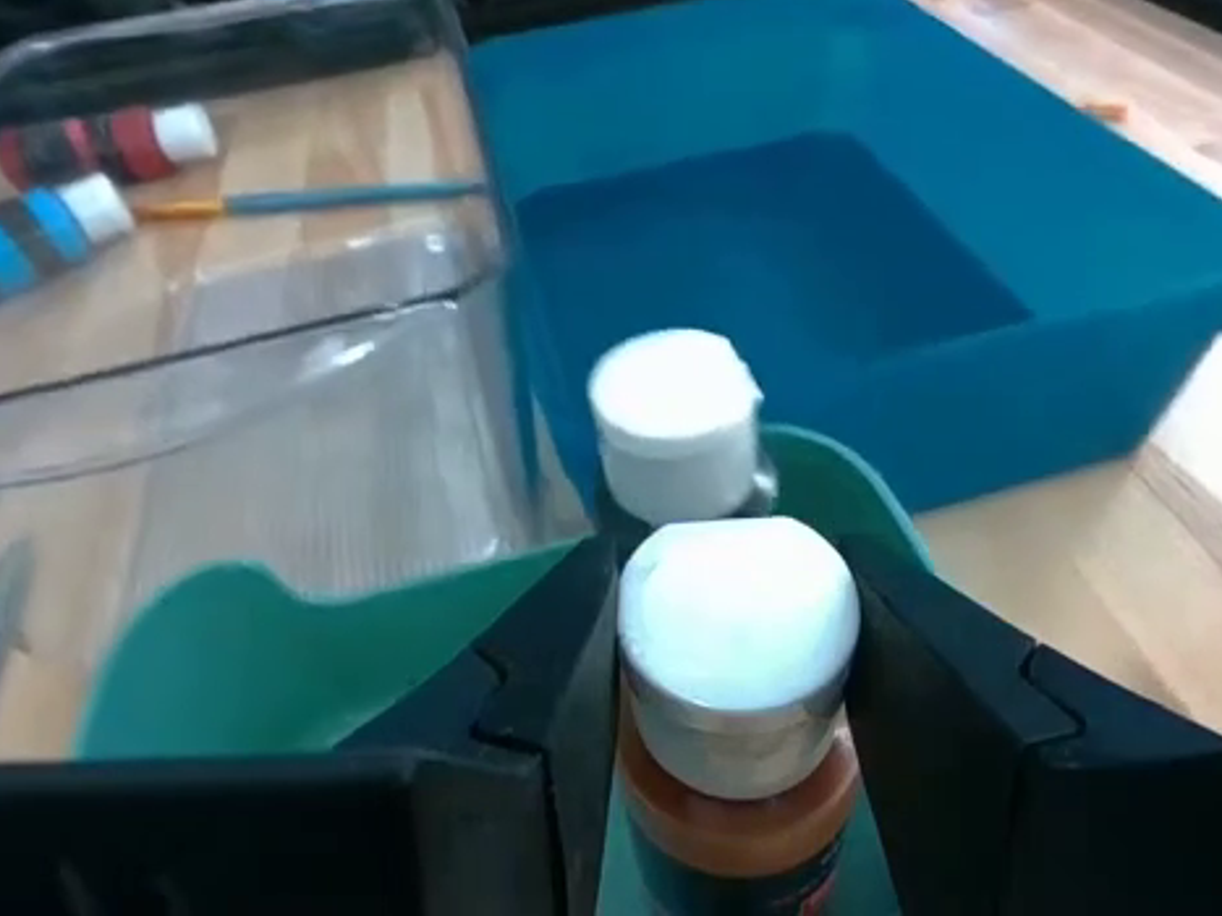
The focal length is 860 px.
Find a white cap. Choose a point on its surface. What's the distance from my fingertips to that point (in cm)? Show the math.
Where the fingertips would meet: at (744, 583), depth ≈ 10.9 cm
White cap: at (739, 598), depth ≈ 9.4 cm
Forward = object depth − fingertip depth = 9.4 − 10.9 = -1.5 cm
Right of the fingertips ≈ -0.2 cm
Down from the fingertips ≈ -0.1 cm
Total distance = √(forward² + right² + down²) = √((-1.5)² + (-0.2)² + (-0.1)²) = 1.5 cm
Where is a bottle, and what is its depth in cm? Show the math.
Position in the image: (671, 391)
Edges: (599, 453), (758, 421)
Apparent span = √((758 − 599)² + (453 − 421)²) = 162 px
True span ≈ 2.6 cm
Distance from the camera = focal length × true span ÷ apparent span = 860 × 2.6 ÷ 162 = 13.8 cm
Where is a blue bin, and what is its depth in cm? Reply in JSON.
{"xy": [799, 181], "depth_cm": 38.0}
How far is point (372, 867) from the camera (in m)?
0.035
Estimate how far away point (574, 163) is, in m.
0.392
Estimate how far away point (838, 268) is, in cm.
33.0
